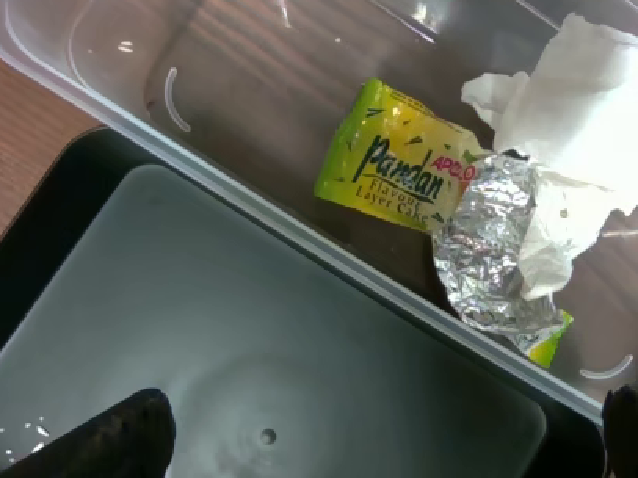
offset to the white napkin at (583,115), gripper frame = 76 mm right, then 26 mm up, then 130 mm forward
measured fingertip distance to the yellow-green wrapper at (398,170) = 146 mm
